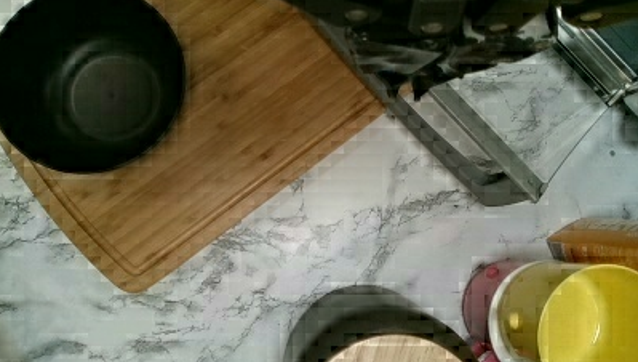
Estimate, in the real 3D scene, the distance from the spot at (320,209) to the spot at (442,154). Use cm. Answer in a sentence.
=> Between the spot at (320,209) and the spot at (442,154), the distance is 13.6 centimetres.
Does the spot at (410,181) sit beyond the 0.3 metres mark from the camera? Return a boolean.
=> True
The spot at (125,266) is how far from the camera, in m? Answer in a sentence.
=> Looking through the camera, the spot at (125,266) is about 0.484 metres away.
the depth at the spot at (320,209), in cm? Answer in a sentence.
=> The spot at (320,209) sits 51.9 centimetres from the camera.
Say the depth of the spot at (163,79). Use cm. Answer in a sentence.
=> Along the camera's viewing axis, the spot at (163,79) is 49.0 centimetres out.
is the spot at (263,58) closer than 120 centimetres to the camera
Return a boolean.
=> True
